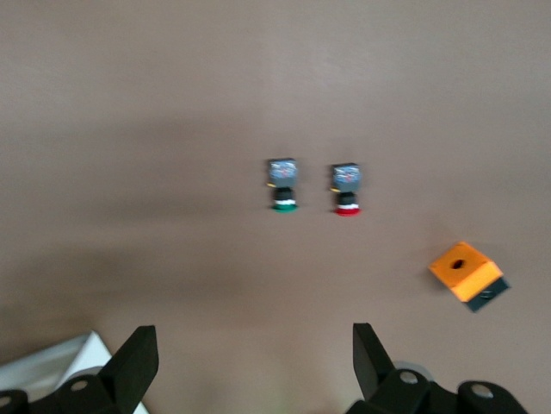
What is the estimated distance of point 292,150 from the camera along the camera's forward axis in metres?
0.498

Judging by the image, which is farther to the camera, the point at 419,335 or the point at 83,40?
the point at 419,335

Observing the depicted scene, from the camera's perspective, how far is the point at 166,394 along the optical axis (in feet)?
2.040

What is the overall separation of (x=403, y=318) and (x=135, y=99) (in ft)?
1.890

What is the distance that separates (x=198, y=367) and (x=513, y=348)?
0.618 metres

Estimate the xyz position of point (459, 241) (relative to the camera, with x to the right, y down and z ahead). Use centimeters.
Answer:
(31.2, 5.8, 56.9)

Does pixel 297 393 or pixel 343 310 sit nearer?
pixel 343 310

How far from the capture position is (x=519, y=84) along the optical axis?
492 millimetres

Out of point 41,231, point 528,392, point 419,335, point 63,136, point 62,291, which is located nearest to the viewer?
point 63,136

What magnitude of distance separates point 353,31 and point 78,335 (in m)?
0.649

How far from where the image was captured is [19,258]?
20.23 inches

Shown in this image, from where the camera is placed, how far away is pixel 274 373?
24.79 inches

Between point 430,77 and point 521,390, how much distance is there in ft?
2.231

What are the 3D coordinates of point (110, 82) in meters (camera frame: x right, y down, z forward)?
(-0.226, -0.170, 0.447)

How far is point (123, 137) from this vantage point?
471 millimetres

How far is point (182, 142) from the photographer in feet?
1.577

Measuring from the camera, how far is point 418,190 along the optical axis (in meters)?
0.534

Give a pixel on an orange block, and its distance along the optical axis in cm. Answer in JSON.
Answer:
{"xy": [466, 271], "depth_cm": 51.7}
